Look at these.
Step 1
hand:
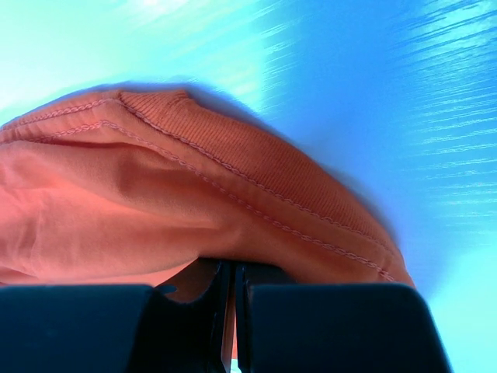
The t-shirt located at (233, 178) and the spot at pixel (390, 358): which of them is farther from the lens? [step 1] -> The t-shirt located at (233, 178)
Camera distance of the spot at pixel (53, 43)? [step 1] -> 102 mm
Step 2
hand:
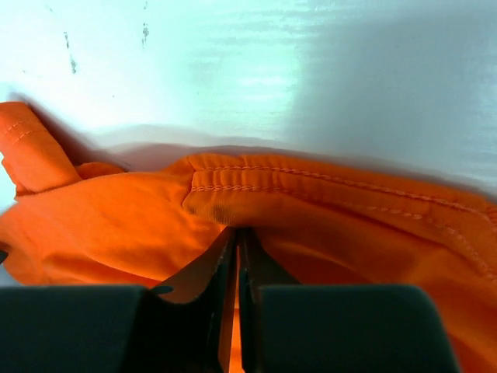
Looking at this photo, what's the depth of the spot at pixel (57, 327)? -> 30 mm
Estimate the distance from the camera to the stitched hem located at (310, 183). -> 107 mm
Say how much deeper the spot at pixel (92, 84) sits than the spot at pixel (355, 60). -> 51 mm
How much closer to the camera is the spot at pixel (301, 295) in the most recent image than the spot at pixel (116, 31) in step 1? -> 60 mm
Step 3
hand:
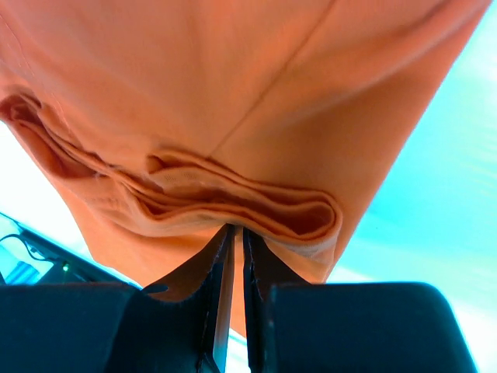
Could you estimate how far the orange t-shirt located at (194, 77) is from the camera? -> 93 mm
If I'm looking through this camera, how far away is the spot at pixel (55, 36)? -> 107 mm
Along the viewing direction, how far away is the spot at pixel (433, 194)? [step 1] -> 109 mm
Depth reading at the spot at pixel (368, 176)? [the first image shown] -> 110 mm
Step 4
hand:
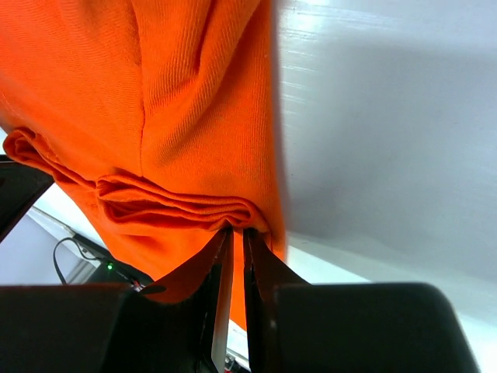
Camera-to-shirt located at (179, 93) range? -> 105 mm
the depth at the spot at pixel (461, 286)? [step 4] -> 110 mm
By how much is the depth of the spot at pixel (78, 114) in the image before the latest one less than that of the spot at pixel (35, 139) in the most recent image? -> 61 mm
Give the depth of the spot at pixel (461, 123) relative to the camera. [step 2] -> 78 mm
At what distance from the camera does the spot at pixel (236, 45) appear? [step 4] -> 81 mm
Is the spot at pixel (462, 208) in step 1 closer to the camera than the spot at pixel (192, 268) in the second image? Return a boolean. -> False
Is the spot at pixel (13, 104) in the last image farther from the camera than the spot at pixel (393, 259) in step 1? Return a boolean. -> True
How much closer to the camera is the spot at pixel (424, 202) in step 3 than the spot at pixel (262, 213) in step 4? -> 26 mm
